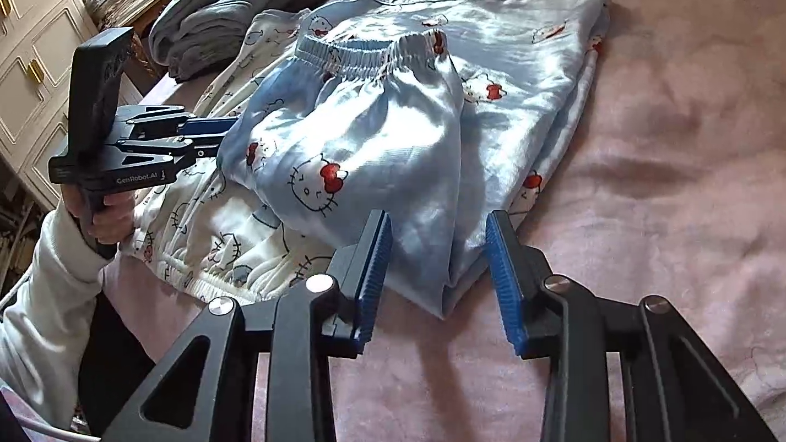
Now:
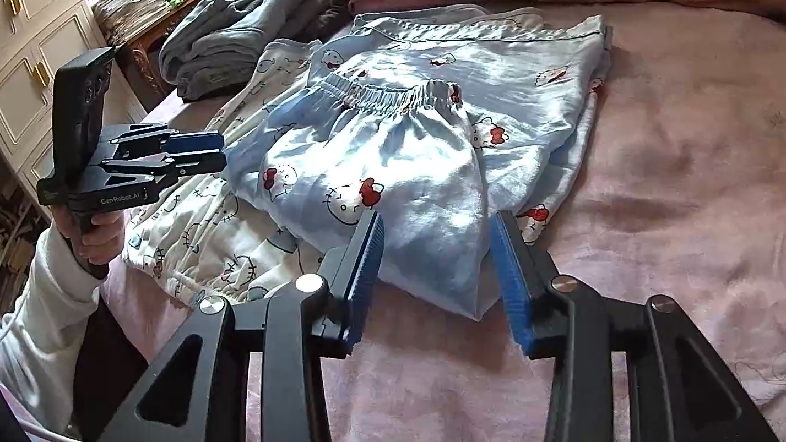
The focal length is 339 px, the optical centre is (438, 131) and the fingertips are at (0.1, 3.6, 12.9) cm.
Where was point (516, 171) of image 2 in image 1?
[512, 131]
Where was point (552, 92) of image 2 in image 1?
[551, 48]
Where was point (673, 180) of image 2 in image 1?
[682, 142]
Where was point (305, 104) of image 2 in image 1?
[289, 73]
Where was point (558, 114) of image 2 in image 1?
[557, 69]
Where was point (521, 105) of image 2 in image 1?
[519, 64]
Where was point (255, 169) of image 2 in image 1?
[243, 144]
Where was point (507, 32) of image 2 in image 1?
out of view
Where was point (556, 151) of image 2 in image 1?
[554, 109]
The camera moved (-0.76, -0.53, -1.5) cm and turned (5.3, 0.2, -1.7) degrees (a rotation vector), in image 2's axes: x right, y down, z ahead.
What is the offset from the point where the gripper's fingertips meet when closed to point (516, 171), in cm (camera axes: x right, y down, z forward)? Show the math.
Match in image 1: (512, 131)
Lens distortion: small
Without the rotation = (512, 131) rotated by (-5.3, -0.2, 1.7) degrees = (511, 165)
Parallax in y = 165 - 171 = -6 px, too small to triangulate
Depth by eye ≈ 17.8 cm
Right of the camera = (x - centre x) * depth / focal length = (516 - 438) * 17.8 / 339 = 4.1 cm
Down from the camera = (y - centre y) * depth / focal length = (171 - 131) * 17.8 / 339 = 2.1 cm
Offset = (right, down, depth) - fingertips = (4.1, 2.1, 17.8) - (0.1, 3.6, 12.9) = (4.0, -1.5, 4.9) cm
If I closed now, would that point be between the fingertips? no
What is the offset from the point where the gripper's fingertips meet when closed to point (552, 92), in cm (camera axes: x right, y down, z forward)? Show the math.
Match in image 1: (551, 48)
Lens distortion: small
Without the rotation = (551, 48) rotated by (-5.3, -0.2, 1.7) degrees = (550, 84)
Parallax in y = 84 - 92 = -8 px, too small to triangulate
Depth by eye ≈ 23.7 cm
Right of the camera ≈ 8.4 cm
Down from the camera ≈ -2.9 cm
Offset = (right, down, depth) - fingertips = (8.4, -2.9, 23.7) - (0.1, 3.6, 12.9) = (8.3, -6.5, 10.8) cm
If I closed now, would that point be between the fingertips? no
